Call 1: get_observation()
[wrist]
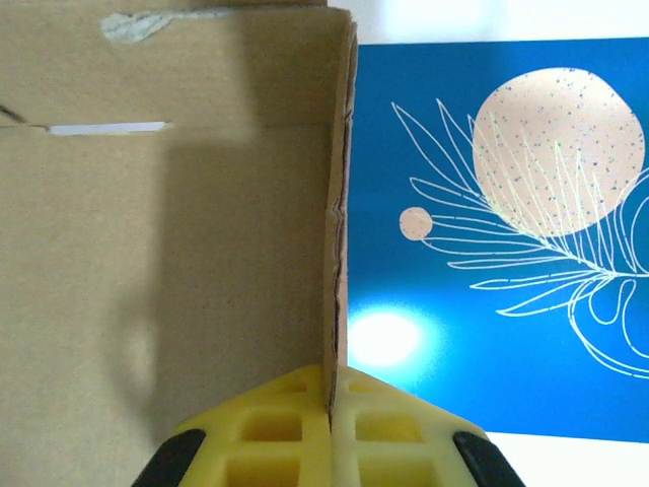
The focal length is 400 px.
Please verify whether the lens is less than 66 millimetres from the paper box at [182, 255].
nope
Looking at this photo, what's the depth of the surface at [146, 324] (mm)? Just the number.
126
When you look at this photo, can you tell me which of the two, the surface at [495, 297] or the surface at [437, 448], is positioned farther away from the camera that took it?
surface at [495, 297]
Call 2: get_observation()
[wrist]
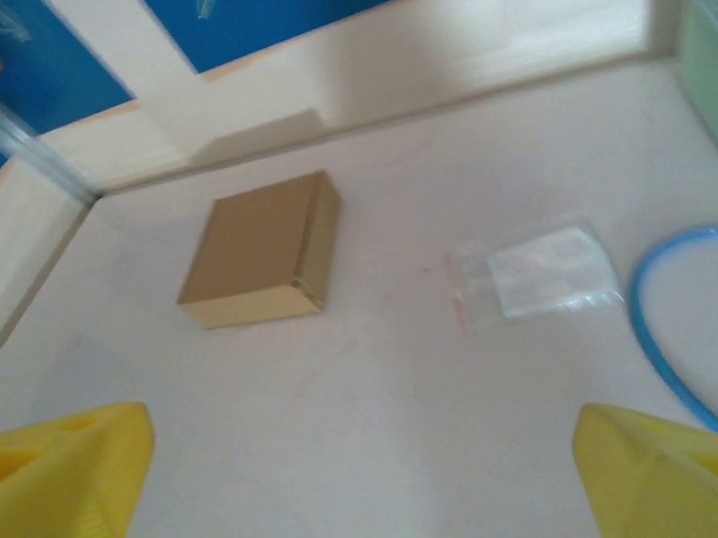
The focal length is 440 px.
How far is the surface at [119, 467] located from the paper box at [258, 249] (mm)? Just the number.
378
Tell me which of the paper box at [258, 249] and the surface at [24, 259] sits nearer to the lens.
paper box at [258, 249]
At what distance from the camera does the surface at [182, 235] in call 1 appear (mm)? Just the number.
130
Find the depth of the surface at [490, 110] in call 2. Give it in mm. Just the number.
507
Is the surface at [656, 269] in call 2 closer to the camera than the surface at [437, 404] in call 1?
yep
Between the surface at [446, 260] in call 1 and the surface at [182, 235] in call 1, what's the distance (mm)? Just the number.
352
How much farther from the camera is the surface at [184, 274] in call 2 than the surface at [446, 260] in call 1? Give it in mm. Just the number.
141
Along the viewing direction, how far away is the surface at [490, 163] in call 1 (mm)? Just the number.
420
